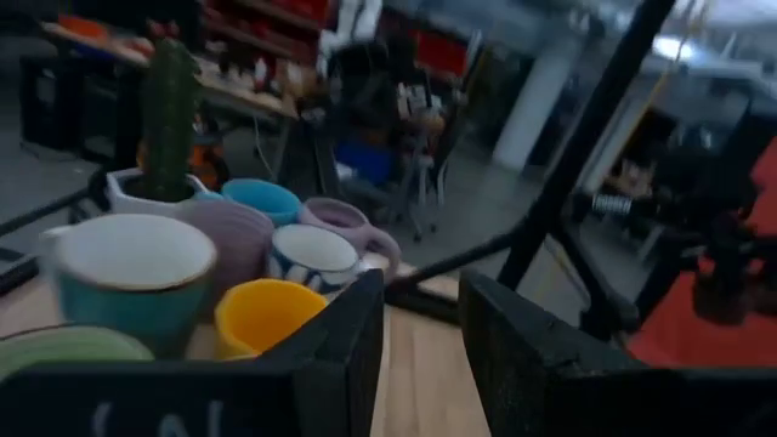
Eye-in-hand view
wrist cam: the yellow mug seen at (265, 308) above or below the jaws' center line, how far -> Down: 4.8 inches
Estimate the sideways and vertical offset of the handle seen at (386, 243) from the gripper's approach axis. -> Left: 0.7 inches and down: 5.2 inches
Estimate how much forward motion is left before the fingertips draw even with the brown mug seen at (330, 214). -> Around 13.9 inches
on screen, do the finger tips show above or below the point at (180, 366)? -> Above
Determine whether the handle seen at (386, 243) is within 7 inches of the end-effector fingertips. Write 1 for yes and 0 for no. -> 0
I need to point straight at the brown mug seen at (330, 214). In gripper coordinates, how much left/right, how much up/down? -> Left: 3.3 inches and down: 3.9 inches
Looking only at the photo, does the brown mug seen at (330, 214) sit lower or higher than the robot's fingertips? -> Higher
